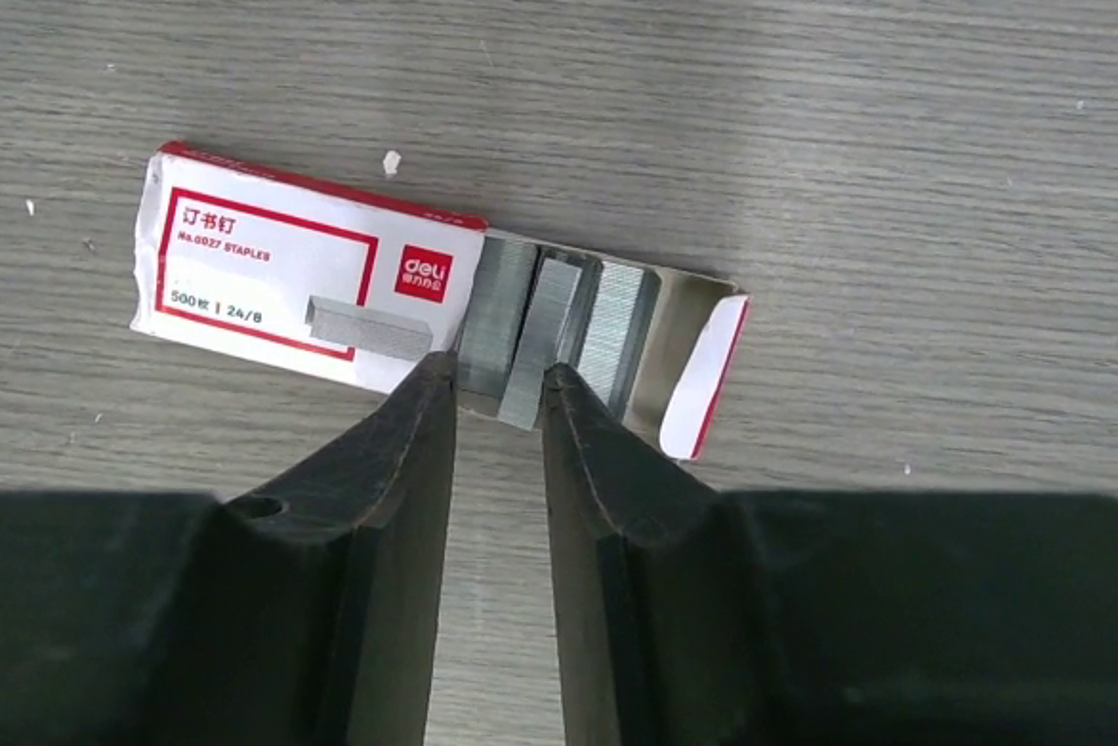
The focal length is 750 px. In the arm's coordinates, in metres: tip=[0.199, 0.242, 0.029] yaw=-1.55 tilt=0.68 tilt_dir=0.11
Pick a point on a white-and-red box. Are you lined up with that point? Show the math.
White-and-red box: pixel (237, 241)
Where the gripper would land if lowered vertically: (500, 366)
Offset right in the picture ≈ -0.052 m
Offset up in the picture ≈ 0.027 m
Picture right, in the arm's axes = (cos(yaw), sin(yaw)) = (cos(-1.55), sin(-1.55)) = (0.021, -1.000)
Picture up, in the arm's axes = (-sin(yaw), cos(yaw)) = (1.000, 0.021)
Move = offset right * picture right + offset up * picture up = -0.052 * (0.021, -1.000) + 0.027 * (1.000, 0.021) = (0.026, 0.053) m
Goal = tip + move = (0.199, 0.242) + (0.026, 0.053) = (0.225, 0.295) m
Length of the move = sqrt(0.026^2 + 0.053^2) = 0.059 m
Lined up (within 0.02 m)? 0.059 >= 0.02, so no
